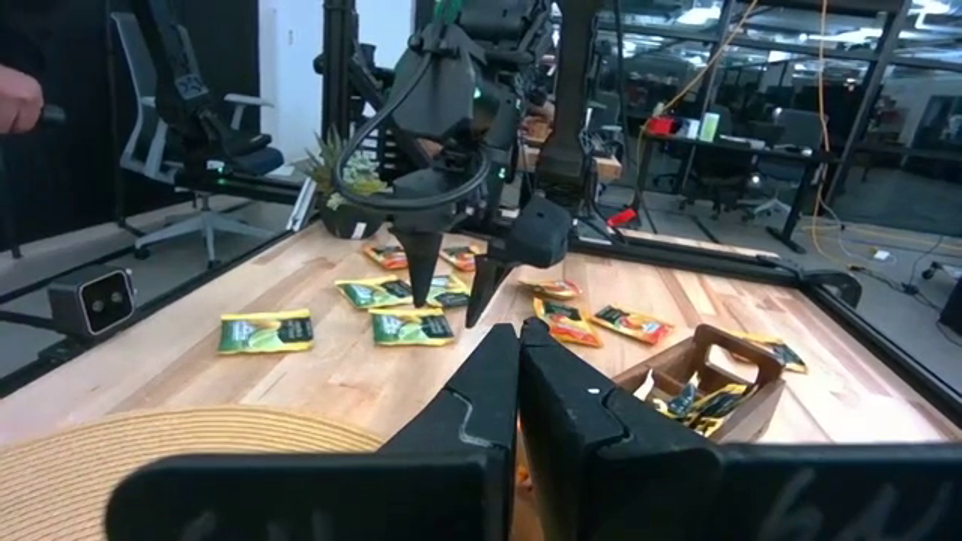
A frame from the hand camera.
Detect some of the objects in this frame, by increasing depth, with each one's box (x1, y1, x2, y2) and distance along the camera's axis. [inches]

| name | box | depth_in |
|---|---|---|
| round woven placemat | [0, 407, 380, 541] | 10.5 |
| brown box | [613, 325, 785, 443] | 15.5 |
| green snack packet | [218, 310, 313, 355] | 16.7 |
| yellow snack packet | [534, 298, 603, 347] | 20.1 |
| yellow snack packet | [729, 331, 809, 374] | 20.6 |
| yellow snack packet | [592, 305, 673, 346] | 20.7 |
| green snack packet | [335, 275, 413, 310] | 21.3 |
| gray office chair | [111, 12, 275, 266] | 87.6 |
| gray office chair | [747, 110, 822, 218] | 144.3 |
| black desk | [631, 134, 837, 254] | 152.0 |

